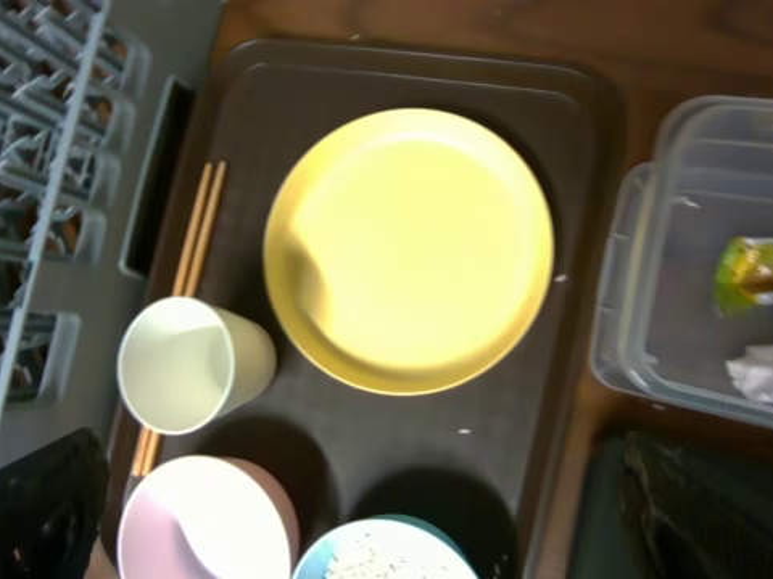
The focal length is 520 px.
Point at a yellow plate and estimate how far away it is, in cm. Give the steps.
Pixel: (408, 251)
Edges: (264, 252), (551, 252)
Size in the image = 551 - 264 = 287 px
Real size ~ 18.5 cm
Depth = focal length * real size / size in the image = 520 * 18.5 / 287 = 33.5 cm
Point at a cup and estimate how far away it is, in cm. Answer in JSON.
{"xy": [195, 364], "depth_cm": 35.4}
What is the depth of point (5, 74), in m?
0.444
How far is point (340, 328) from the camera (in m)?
0.357
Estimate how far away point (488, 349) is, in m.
0.325
